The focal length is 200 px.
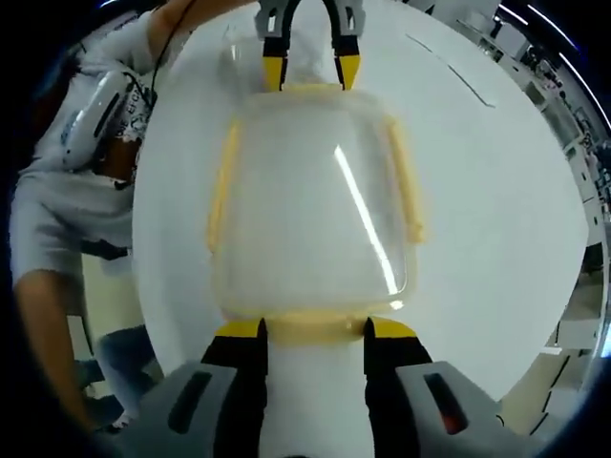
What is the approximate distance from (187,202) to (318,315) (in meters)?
0.140

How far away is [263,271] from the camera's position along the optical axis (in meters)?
0.136

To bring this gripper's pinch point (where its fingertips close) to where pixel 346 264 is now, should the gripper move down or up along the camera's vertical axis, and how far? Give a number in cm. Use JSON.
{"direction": "up", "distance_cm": 3.3}

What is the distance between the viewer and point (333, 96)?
0.577ft

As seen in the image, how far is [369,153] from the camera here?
0.159m

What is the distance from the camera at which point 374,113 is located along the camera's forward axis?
171 mm

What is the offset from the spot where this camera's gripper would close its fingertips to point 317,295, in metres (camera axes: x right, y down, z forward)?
(-0.011, -0.012, 0.005)

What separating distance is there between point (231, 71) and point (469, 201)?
1.085 ft

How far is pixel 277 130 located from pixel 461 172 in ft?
0.608

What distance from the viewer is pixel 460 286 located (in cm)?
13.4

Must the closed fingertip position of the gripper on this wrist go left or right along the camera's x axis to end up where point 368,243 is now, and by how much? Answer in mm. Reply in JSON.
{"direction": "right", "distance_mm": 25}

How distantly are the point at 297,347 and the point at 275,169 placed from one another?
13.6cm

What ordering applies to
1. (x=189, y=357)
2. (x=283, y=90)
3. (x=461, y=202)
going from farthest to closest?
(x=283, y=90)
(x=461, y=202)
(x=189, y=357)

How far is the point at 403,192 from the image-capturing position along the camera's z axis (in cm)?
15.1

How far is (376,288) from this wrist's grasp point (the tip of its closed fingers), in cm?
3.5

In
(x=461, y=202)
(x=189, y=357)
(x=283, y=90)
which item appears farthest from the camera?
(x=283, y=90)

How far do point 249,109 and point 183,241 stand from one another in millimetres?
144

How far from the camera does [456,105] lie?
0.187 metres

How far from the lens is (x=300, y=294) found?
0.133 meters

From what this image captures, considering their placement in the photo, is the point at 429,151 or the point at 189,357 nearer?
the point at 189,357

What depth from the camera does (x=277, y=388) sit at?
11.5 centimetres

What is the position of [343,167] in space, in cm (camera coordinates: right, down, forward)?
(2.1, -5.2, 15.5)

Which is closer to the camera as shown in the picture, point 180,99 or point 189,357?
point 189,357

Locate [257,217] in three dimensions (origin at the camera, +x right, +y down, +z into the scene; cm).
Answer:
(-4.4, -1.1, 14.5)

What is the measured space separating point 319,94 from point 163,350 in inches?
11.50

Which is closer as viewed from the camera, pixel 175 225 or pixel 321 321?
pixel 321 321

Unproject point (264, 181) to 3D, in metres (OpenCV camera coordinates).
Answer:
(-0.041, -0.040, 0.151)
